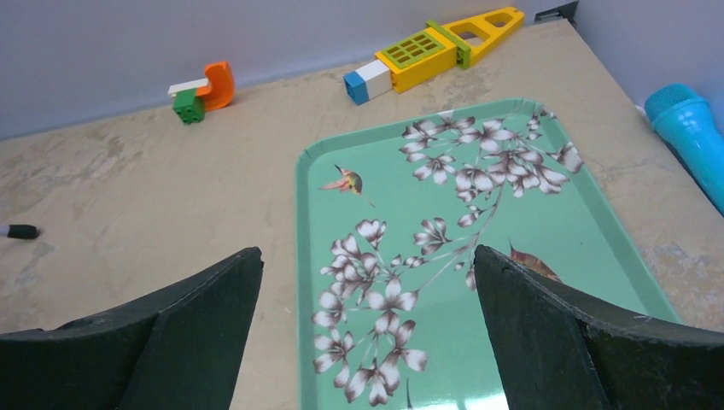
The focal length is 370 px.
Prompt: Check if point (662, 166) is closer to camera than the orange-and-green block located at (203, 90). Answer in JSON.
Response: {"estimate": true}

Prompt: If I'm looking through this camera, how far away is the yellow toy located at (445, 38) (meters)? Answer in JSON.
Response: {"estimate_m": 0.513}

Prompt: How distant is point (572, 61) from the orange-and-green block located at (203, 90) (meters)? Answer in JSON.
Response: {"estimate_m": 0.519}

Prompt: How far from the camera would you say point (133, 263) is (meters)? Answer in JSON.
Response: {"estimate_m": 0.429}

Prompt: Find the depth of point (474, 55). Use meters. Answer in JSON.
Response: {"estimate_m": 0.509}

Prompt: At what distance from the camera does point (452, 74) appear (meters)? Answer in JSON.
Response: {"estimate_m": 0.515}

Prompt: Please report the distance between the lens and point (572, 61). Use meters. Answer in JSON.
Response: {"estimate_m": 0.490}

Prompt: How far apart are point (133, 263) and the yellow toy located at (445, 38) in real space, point to point (meters)? Answer in JSON.
Response: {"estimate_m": 0.492}

